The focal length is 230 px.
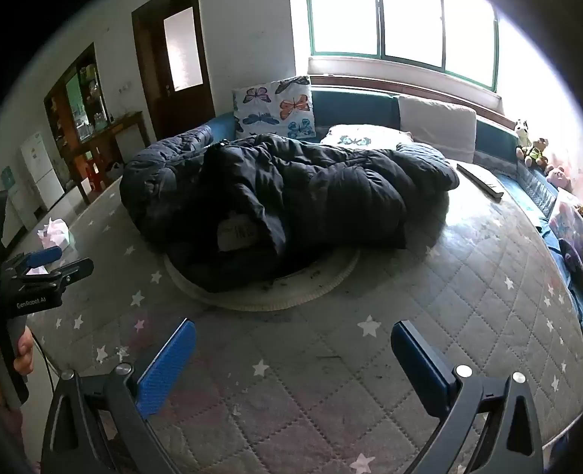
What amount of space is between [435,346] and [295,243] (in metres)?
0.186

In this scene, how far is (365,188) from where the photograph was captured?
0.733 ft

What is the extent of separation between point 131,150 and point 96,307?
2.858 m

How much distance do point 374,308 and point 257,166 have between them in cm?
20.4

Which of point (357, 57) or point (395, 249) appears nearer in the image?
point (395, 249)

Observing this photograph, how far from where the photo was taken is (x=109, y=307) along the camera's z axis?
0.228 m

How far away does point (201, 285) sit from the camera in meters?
0.223

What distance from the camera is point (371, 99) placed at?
4.390 feet

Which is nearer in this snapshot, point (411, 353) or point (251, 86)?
point (411, 353)

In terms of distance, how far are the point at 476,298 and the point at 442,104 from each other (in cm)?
158.4

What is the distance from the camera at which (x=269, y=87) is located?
1.410m

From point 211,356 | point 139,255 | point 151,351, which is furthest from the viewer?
point 139,255

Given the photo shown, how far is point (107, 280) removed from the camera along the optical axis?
10.36 inches

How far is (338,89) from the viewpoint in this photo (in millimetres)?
1397

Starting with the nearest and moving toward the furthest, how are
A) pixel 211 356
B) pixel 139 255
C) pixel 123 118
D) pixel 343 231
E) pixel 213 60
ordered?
1. pixel 211 356
2. pixel 343 231
3. pixel 139 255
4. pixel 213 60
5. pixel 123 118

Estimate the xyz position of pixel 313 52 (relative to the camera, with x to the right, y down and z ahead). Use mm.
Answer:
(227, -1878, 1770)

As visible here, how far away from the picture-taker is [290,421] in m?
0.145

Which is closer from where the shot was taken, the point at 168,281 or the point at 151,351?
the point at 151,351

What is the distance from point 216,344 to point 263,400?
7.3 centimetres

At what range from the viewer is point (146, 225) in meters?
0.268

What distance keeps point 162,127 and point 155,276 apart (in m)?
2.554

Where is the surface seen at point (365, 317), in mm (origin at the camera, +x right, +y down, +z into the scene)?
(76, 81, 215)

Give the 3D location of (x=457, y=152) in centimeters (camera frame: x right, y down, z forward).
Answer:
(115.0, -60.2, 121.5)
